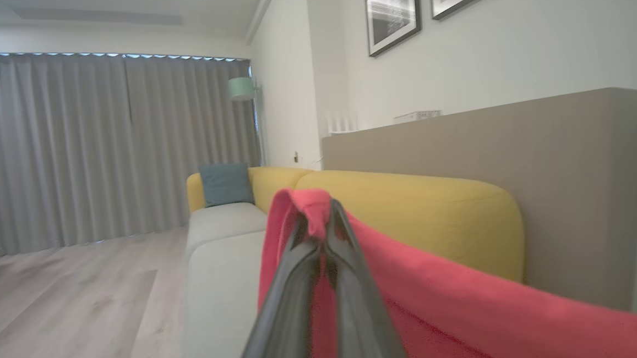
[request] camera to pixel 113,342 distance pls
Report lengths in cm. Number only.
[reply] 119.3
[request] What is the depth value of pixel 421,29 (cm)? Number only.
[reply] 136.9
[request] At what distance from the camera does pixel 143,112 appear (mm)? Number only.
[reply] 3173
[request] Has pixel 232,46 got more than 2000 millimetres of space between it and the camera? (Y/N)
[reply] Y
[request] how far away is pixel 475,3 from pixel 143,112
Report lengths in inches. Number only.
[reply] 134.9
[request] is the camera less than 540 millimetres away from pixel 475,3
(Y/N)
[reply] N
